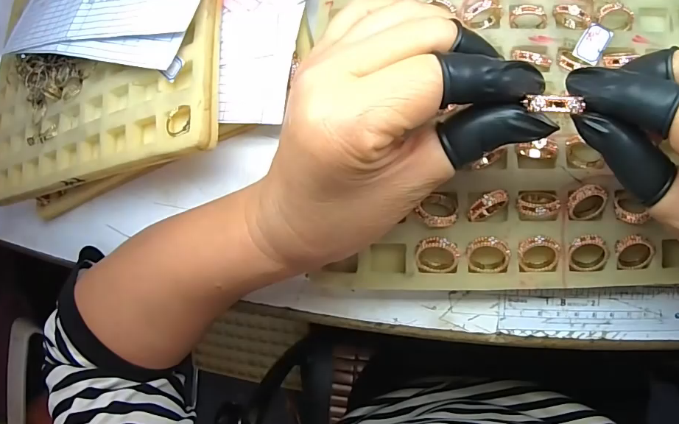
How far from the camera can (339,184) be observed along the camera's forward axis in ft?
0.488

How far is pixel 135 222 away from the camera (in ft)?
0.974

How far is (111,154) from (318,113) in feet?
0.566

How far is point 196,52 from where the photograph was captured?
22.9cm

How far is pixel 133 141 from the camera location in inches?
9.51

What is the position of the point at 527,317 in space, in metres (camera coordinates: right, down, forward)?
(0.096, 0.056, 0.217)

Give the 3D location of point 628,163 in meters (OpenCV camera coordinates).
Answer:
(0.098, -0.017, 0.131)

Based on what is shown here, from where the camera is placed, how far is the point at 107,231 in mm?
305

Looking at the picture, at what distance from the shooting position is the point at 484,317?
223mm

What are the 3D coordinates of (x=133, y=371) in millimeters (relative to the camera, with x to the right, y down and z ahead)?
(-131, 96, 247)

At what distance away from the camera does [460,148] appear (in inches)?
6.05

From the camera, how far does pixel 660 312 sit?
193 millimetres

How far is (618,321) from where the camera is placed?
7.92 inches
